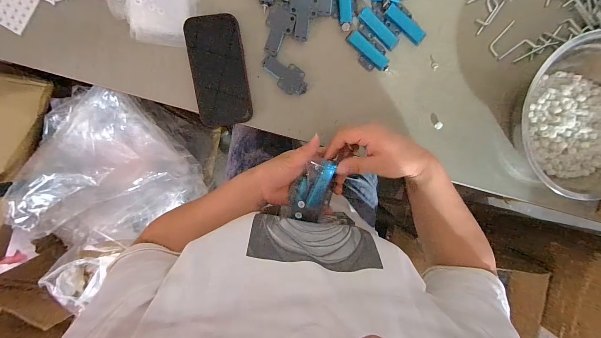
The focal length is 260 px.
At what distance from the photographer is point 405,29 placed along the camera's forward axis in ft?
1.42

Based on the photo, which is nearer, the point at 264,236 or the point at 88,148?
the point at 264,236

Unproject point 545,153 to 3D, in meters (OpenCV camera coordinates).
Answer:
(0.422, -0.027, 0.456)

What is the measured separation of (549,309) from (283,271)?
63.1 centimetres

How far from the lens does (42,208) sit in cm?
66.1

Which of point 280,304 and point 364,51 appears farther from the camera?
point 364,51

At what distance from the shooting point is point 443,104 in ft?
1.50

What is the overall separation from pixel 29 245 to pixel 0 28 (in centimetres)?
71.0

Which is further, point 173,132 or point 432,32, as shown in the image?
point 173,132

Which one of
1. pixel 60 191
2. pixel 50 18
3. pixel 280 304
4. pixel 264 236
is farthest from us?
pixel 60 191

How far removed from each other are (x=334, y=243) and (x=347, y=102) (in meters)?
0.24

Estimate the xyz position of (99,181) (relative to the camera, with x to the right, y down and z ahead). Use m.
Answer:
(-0.540, 0.033, 0.712)

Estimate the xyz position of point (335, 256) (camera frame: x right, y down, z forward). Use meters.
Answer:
(0.041, 0.103, 0.311)

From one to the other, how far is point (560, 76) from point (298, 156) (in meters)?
0.48

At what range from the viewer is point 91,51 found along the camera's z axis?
0.39 m

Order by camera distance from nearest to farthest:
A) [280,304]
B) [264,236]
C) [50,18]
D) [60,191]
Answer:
[280,304] → [264,236] → [50,18] → [60,191]

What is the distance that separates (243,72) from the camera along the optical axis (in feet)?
1.39

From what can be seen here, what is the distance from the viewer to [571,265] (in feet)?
1.74

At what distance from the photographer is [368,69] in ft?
1.44

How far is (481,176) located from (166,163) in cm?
77.8

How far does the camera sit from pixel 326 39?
42.3 cm

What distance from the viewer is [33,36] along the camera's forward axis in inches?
15.69

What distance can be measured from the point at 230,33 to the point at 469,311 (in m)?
0.49
